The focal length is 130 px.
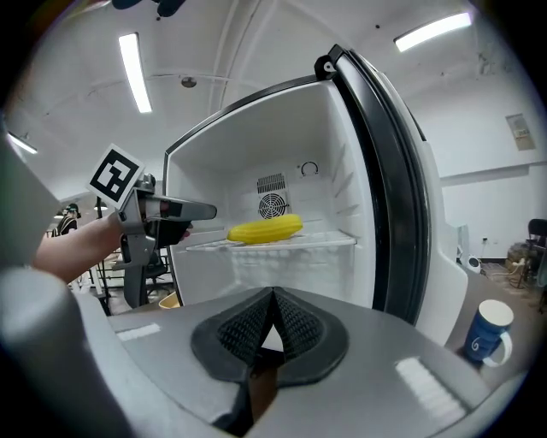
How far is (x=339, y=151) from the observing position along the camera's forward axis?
6.97 inches

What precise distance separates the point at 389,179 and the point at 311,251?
0.293 m

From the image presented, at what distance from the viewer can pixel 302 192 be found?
0.359 m

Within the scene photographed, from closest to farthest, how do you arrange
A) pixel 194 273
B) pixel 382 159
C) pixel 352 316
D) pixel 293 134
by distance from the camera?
1. pixel 352 316
2. pixel 382 159
3. pixel 293 134
4. pixel 194 273

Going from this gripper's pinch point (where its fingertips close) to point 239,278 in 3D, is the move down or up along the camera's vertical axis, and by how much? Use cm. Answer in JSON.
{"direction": "down", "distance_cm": 16.2}

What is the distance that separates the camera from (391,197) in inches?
3.67

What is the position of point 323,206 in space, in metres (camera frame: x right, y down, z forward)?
(0.135, -0.035, 0.338)

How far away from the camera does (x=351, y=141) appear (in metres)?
0.129

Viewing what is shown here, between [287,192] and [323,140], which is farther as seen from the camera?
[287,192]

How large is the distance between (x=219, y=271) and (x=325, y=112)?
0.484 metres

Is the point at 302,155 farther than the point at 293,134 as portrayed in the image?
Yes

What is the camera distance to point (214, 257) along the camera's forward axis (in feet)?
1.217

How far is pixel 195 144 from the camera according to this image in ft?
0.791

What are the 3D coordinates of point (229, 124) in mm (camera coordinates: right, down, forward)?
(-85, -183, 208)

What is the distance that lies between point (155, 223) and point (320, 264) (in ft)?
1.291

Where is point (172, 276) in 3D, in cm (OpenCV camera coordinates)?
(-25.3, 14.3, 25.7)

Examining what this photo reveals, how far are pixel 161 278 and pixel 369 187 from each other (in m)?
2.978

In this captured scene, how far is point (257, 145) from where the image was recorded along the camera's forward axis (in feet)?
0.957

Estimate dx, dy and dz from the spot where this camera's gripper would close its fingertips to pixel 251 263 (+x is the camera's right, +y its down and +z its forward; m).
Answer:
(-0.068, 0.095, 0.316)

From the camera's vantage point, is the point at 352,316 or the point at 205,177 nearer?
the point at 352,316

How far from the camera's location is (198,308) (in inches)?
2.74

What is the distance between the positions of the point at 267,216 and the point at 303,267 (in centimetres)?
19.0

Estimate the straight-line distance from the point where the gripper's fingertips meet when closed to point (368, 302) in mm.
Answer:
136

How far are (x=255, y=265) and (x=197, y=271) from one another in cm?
18.2

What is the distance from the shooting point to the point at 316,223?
34.6 cm

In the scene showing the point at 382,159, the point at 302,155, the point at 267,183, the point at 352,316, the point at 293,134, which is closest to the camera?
the point at 352,316

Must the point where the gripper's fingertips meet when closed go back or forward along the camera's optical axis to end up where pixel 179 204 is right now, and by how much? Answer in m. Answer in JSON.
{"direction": "forward", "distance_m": 0.049}
